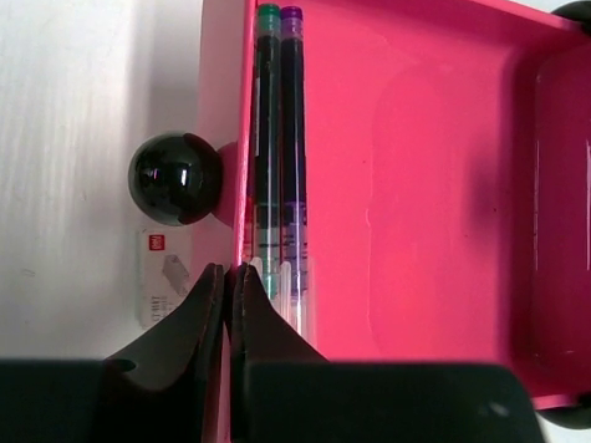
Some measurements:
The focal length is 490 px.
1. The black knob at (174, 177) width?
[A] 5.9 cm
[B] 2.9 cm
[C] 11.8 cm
B
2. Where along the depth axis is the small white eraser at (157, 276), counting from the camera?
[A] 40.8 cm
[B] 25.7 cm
B
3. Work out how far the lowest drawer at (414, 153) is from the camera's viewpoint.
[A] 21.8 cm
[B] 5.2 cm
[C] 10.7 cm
A
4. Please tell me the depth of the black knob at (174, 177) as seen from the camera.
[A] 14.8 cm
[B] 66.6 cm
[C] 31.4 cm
A
